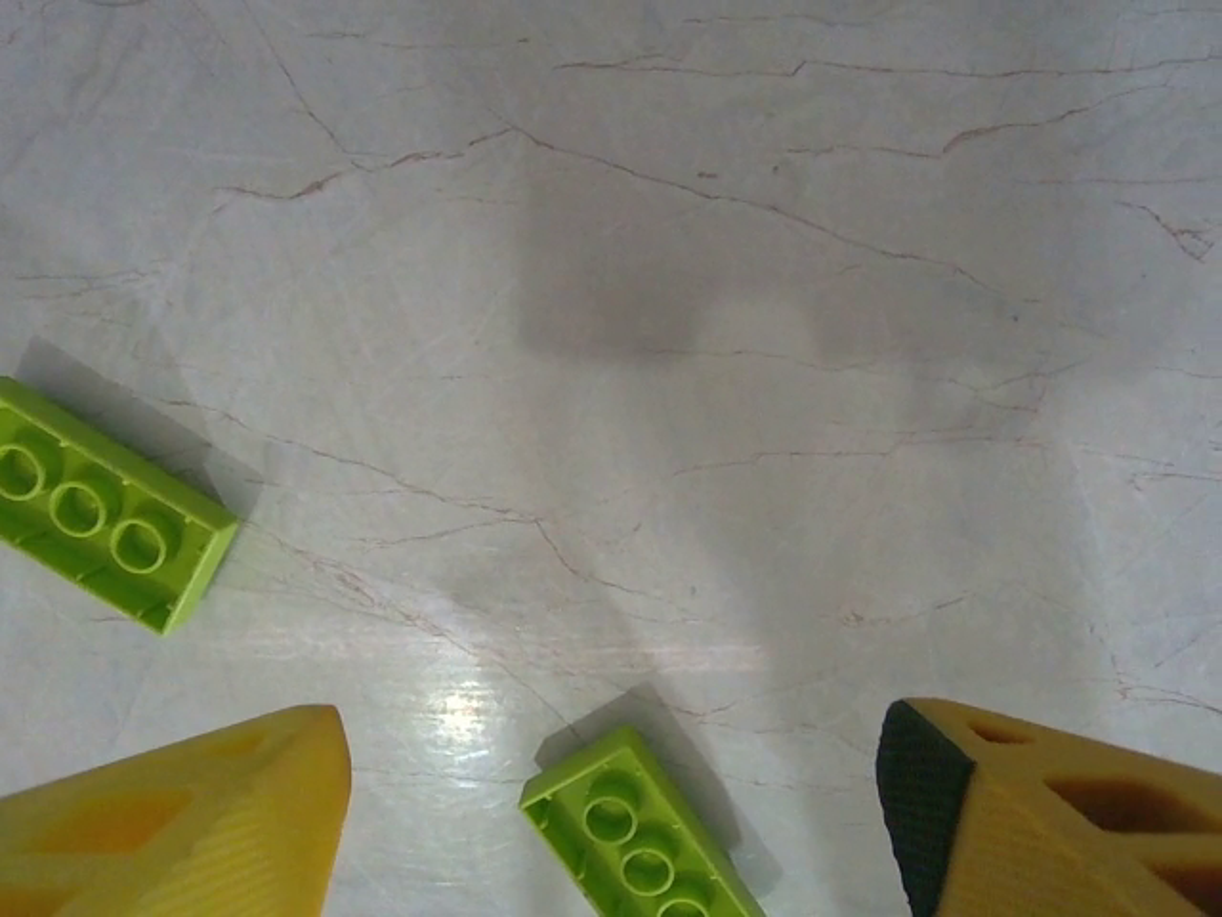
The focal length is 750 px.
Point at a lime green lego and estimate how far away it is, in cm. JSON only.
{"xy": [90, 511], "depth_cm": 17.5}
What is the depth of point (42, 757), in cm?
19.8
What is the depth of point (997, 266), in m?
0.158
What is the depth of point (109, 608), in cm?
18.9
